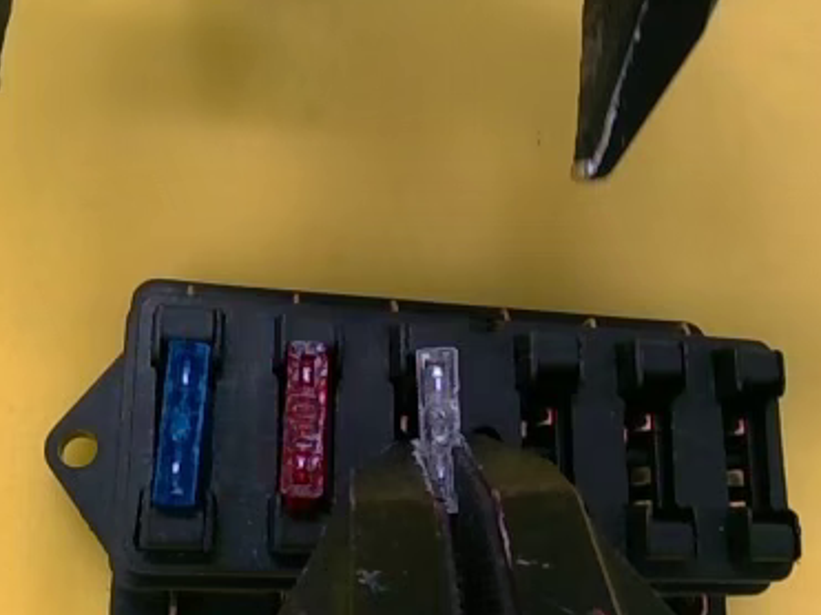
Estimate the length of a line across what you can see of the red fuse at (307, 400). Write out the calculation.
Actual span ≈ 2.1 cm
Edge pixels: (302, 510), (310, 342)
Apparent span = √((310 − 302)² + (510 − 342)²) = 168 px
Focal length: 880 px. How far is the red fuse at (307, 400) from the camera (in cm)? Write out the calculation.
Distance = focal length × actual span ÷ apparent span = 880 × 2.1 ÷ 168 = 11.0 cm
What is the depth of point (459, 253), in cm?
14.6
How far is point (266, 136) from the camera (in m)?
0.143
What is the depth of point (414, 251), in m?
0.144
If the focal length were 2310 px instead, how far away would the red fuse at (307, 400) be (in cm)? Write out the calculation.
Distance = focal length × actual span ÷ apparent span = 2310 × 2.1 ÷ 168 = 28.9 cm
